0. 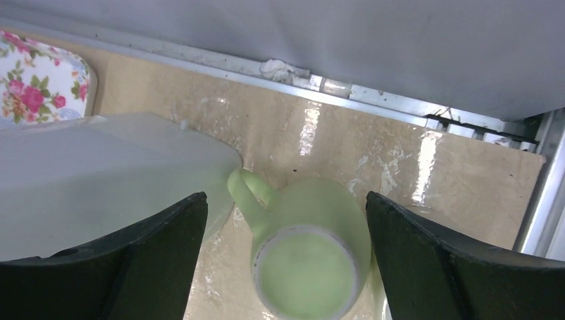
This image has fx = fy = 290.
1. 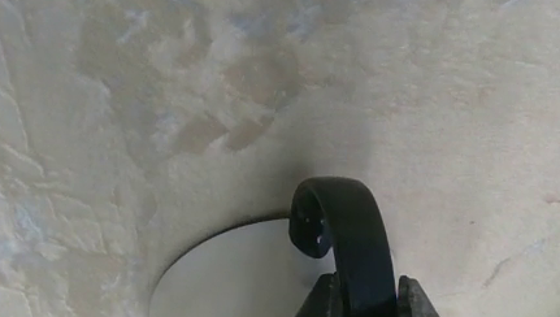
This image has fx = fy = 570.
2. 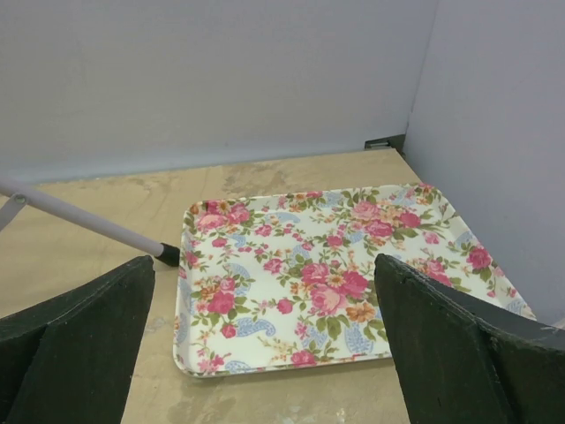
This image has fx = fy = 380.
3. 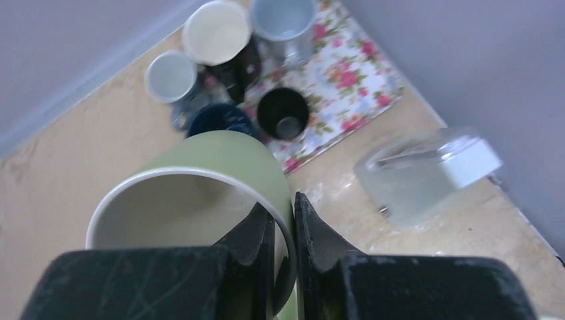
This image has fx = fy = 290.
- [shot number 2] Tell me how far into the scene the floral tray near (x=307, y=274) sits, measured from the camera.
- 370 millimeters
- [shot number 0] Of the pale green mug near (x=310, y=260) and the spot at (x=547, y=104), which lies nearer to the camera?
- the pale green mug near (x=310, y=260)
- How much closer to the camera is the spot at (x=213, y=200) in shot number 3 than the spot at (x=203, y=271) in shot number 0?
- 73 millimeters
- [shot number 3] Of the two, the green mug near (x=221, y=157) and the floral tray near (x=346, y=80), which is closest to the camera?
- the green mug
